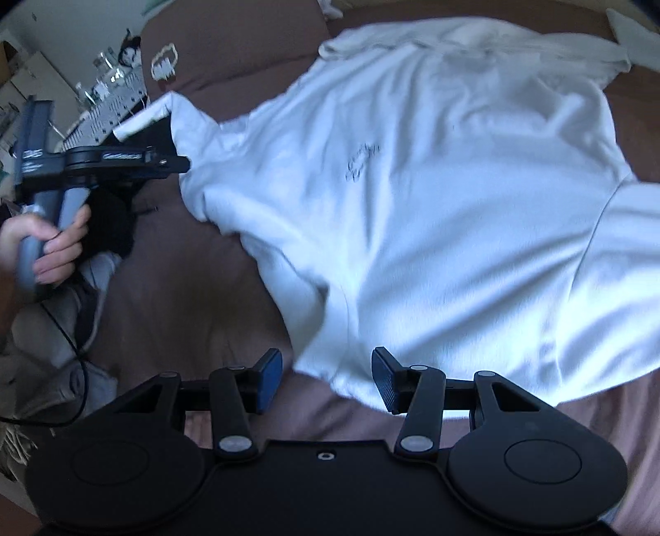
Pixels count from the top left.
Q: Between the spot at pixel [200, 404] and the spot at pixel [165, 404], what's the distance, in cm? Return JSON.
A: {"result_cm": 1.6}
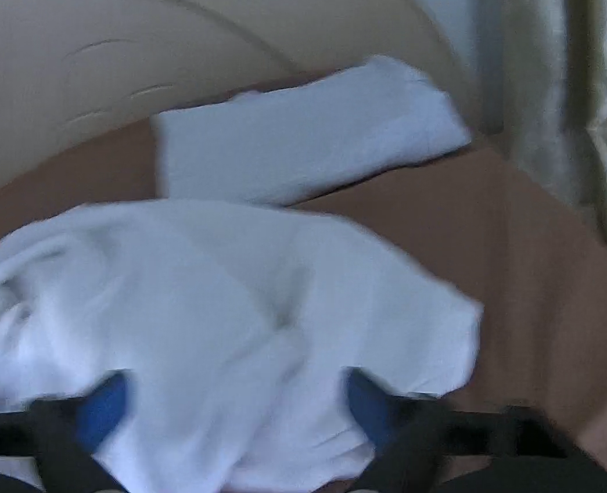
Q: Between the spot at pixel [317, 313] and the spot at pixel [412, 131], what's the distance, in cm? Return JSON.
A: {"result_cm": 21.6}
